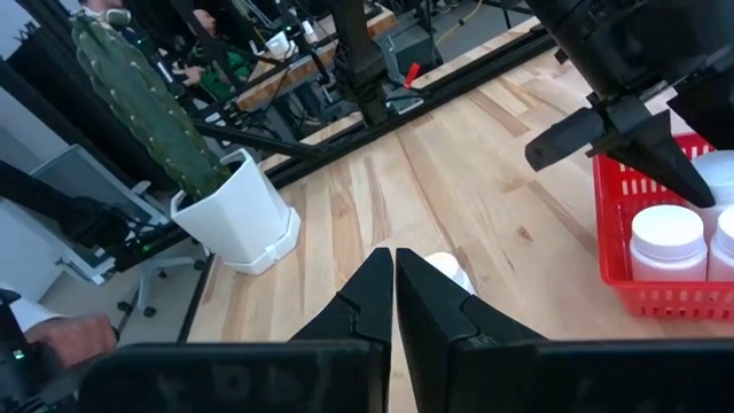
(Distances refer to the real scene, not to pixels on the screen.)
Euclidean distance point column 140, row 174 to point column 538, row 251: 141.5 inches
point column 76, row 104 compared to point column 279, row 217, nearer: point column 279, row 217
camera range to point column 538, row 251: 13.9 inches
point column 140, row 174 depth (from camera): 127.4 inches
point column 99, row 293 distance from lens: 118.6 inches
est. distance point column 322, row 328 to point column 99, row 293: 146.5 inches
